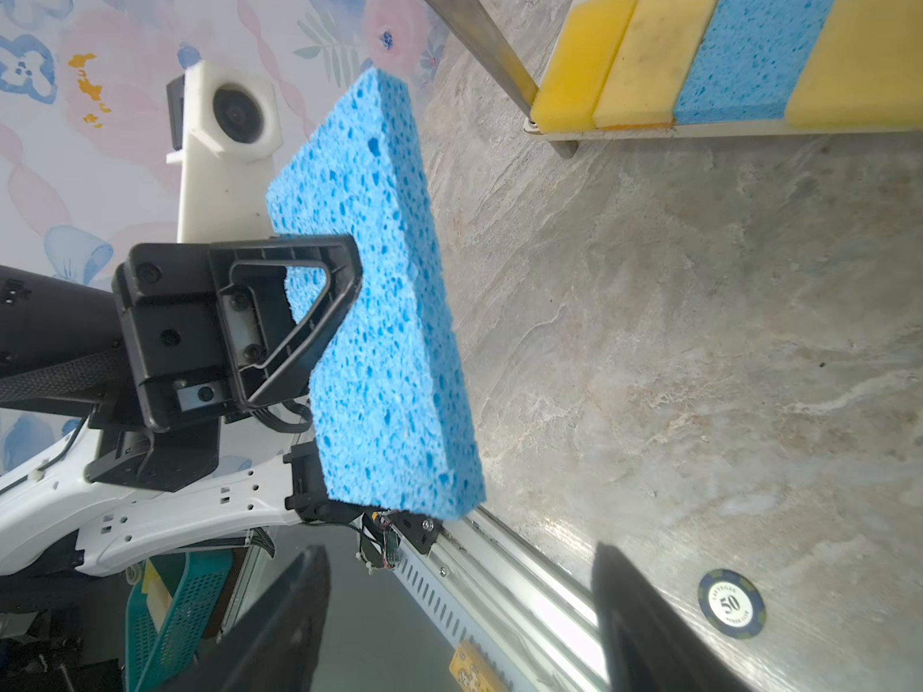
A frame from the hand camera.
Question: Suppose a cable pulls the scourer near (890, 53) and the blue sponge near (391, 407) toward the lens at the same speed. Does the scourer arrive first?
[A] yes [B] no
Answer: B

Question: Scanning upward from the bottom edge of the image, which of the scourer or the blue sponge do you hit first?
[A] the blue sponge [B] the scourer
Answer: A

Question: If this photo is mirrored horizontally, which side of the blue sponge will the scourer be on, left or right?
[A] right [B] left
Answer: B

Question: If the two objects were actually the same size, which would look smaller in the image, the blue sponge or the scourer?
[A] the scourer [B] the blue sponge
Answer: A

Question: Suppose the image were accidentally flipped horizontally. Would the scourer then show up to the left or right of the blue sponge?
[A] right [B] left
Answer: B

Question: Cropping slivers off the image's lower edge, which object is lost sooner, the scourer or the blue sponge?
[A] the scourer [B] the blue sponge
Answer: B

